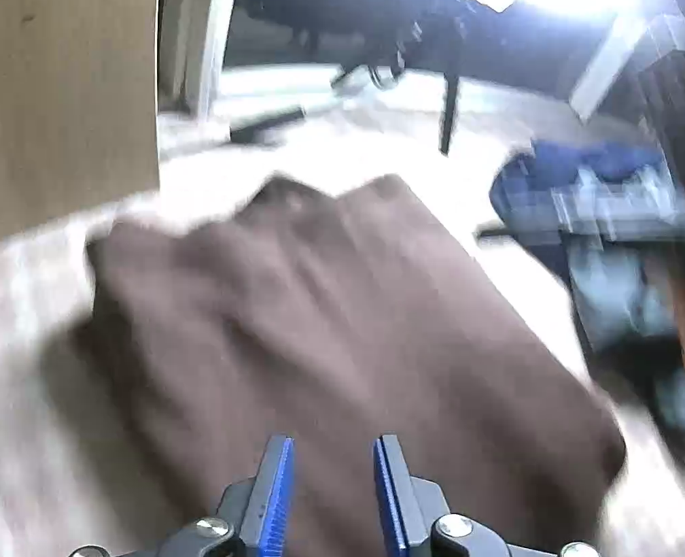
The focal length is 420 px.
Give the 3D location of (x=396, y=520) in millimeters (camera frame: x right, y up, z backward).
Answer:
(11, -48, -73)

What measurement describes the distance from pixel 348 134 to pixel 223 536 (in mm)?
375

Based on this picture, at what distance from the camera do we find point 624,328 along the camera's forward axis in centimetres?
28.8

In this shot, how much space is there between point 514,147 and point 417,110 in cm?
14.5

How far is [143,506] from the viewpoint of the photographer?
0.480 ft

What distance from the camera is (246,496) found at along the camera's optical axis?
3.25 inches

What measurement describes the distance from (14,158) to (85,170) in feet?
0.177

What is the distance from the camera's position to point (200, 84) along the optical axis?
0.346 metres

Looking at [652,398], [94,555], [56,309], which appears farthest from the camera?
[652,398]

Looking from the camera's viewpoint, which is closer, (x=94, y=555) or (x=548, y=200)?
(x=94, y=555)

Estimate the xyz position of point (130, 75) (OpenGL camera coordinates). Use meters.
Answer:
(-0.133, 0.135, -0.221)

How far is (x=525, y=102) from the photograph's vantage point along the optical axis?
683mm

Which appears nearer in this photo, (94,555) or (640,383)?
(94,555)

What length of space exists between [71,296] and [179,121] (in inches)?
7.75

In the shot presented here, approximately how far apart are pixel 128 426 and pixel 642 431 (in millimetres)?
379

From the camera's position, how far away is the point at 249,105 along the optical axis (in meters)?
0.373

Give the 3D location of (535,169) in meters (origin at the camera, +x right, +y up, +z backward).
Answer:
(0.205, 0.122, -0.404)

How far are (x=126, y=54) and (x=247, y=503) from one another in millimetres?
258

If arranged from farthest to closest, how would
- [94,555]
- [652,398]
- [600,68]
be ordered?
[600,68] > [652,398] > [94,555]

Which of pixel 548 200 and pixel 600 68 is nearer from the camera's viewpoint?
pixel 548 200

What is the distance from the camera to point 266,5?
14.18 inches

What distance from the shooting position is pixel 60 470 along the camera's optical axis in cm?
14.2

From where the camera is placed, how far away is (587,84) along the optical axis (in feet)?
2.598
